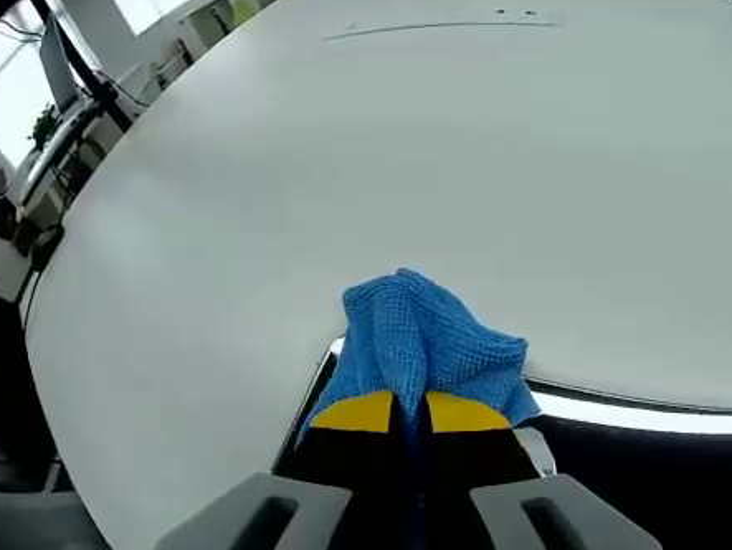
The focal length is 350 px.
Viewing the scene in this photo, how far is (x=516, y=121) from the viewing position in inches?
7.86

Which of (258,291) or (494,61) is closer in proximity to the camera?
(258,291)

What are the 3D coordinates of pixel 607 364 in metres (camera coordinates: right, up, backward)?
(0.100, -0.041, -0.117)

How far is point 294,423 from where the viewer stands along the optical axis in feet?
0.50

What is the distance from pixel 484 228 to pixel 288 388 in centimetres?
12.9

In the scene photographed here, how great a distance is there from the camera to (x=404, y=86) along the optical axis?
10.27 inches

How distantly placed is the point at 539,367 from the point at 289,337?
0.12 metres

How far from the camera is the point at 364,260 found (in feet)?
0.61

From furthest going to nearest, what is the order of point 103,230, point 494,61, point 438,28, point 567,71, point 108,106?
point 108,106 → point 103,230 → point 438,28 → point 494,61 → point 567,71

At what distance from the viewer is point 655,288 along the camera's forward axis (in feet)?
0.40

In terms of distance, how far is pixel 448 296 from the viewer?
5.18 inches

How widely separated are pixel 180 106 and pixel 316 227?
0.46 m

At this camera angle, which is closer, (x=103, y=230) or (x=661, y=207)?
(x=661, y=207)

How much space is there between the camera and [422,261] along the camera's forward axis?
17.5 cm

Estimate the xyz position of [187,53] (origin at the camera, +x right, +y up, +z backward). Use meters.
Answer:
(-2.410, 2.787, -3.408)

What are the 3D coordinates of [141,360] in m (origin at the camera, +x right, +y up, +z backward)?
(-0.166, -0.067, -0.213)

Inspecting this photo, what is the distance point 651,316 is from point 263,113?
1.210 ft

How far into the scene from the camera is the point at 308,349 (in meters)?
0.17

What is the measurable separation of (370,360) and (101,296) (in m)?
0.31

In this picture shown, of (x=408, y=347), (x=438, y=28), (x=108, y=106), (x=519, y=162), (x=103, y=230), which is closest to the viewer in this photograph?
(x=408, y=347)

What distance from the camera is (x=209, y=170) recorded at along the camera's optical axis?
30.2cm

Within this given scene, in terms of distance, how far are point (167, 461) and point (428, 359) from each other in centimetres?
17.6

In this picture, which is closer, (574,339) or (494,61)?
(574,339)
